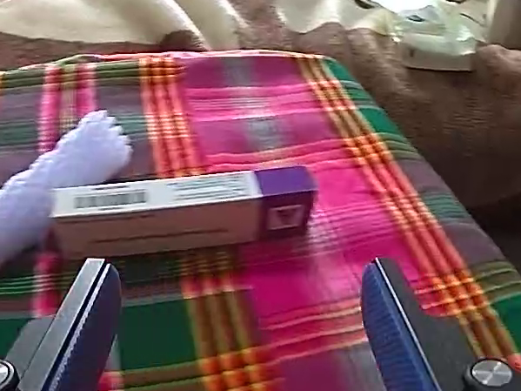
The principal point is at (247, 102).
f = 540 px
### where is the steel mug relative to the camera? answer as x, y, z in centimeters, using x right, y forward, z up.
38.0, 66.8, 17.7

